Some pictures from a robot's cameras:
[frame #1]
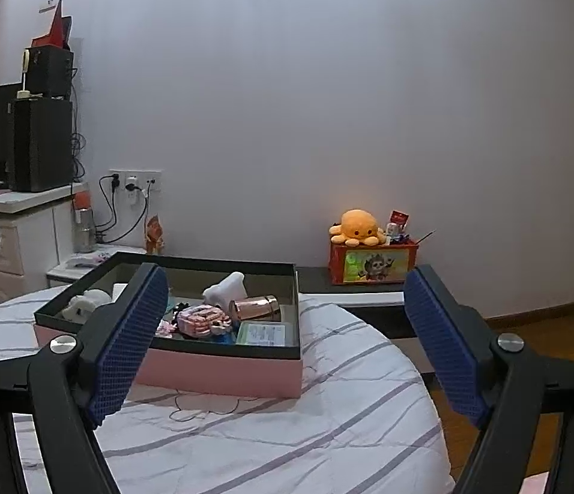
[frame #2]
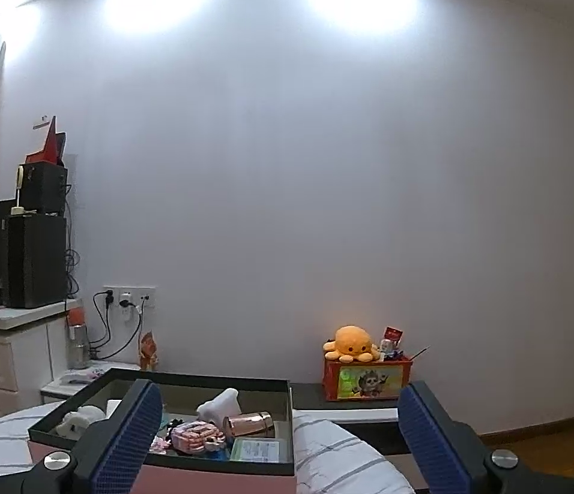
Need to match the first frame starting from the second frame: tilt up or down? Down.
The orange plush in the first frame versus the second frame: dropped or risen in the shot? Risen.
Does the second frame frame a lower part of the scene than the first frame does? No.
